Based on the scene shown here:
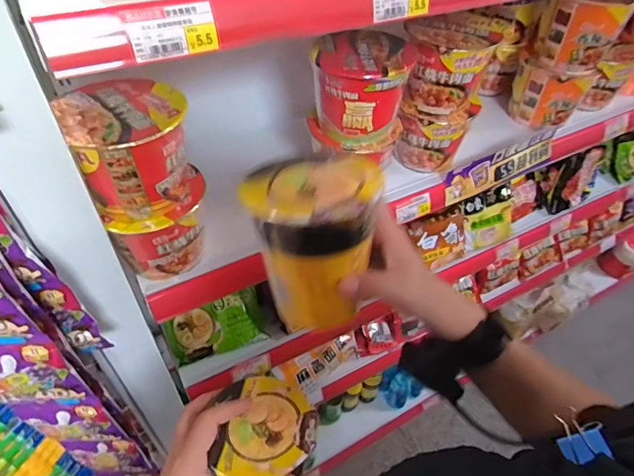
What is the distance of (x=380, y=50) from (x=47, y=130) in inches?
15.27

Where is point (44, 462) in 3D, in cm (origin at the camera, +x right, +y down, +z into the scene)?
(-33.3, 27.4, 52.2)

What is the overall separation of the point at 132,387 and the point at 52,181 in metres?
0.364

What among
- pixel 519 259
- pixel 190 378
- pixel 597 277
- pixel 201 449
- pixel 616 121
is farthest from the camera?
pixel 597 277

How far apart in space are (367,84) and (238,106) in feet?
1.078

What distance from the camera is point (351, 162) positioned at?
346mm

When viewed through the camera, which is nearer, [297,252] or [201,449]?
[297,252]

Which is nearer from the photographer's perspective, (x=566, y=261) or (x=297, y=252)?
(x=297, y=252)

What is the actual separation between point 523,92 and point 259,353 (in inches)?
25.98

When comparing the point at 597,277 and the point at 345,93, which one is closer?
the point at 345,93

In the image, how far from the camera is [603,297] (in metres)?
1.715

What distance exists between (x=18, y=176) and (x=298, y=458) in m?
0.331

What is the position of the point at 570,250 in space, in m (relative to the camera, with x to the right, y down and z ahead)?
(0.768, 0.036, 1.295)

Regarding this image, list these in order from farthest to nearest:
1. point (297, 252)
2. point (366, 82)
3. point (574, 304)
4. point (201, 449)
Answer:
point (574, 304)
point (366, 82)
point (201, 449)
point (297, 252)

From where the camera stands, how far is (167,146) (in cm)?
43.0

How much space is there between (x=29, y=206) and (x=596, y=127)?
904 millimetres

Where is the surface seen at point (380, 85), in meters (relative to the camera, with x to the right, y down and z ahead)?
(0.075, -0.180, 0.504)

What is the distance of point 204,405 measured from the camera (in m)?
0.402

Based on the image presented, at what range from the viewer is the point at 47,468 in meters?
0.527

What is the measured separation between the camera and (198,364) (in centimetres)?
73.0

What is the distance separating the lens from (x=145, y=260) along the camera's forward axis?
20.29 inches

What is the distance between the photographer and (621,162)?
1.120 meters

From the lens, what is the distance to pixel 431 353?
39.5 centimetres
